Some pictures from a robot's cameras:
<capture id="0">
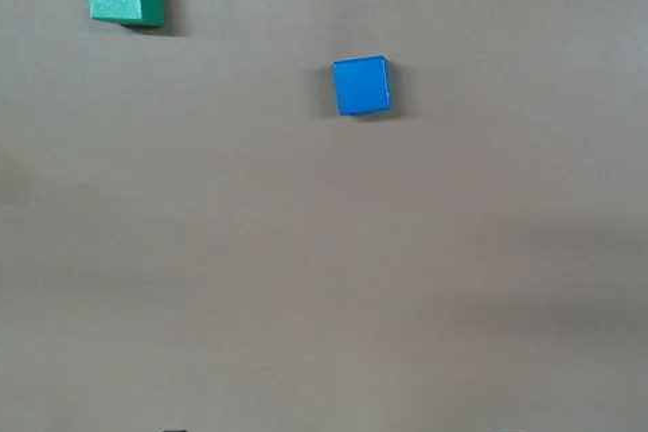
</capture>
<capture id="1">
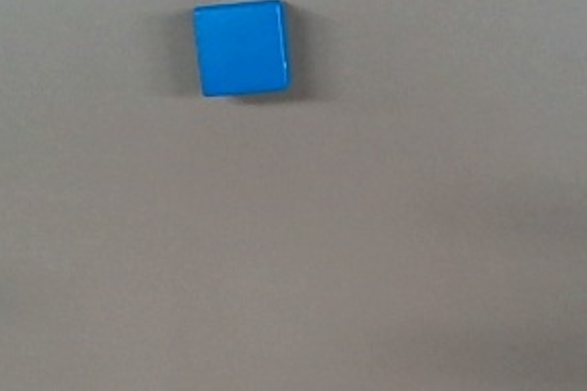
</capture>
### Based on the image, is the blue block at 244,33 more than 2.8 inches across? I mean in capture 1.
nope

